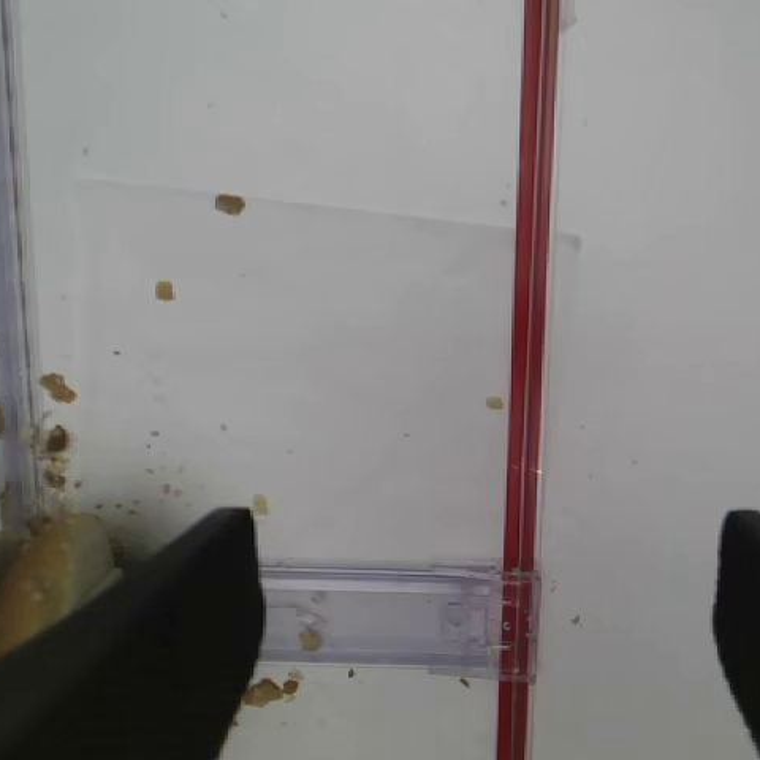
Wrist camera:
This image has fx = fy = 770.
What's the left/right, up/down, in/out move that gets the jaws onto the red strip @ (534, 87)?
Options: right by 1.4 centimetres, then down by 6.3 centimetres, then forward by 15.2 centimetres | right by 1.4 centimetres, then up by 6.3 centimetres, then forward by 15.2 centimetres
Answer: right by 1.4 centimetres, then up by 6.3 centimetres, then forward by 15.2 centimetres
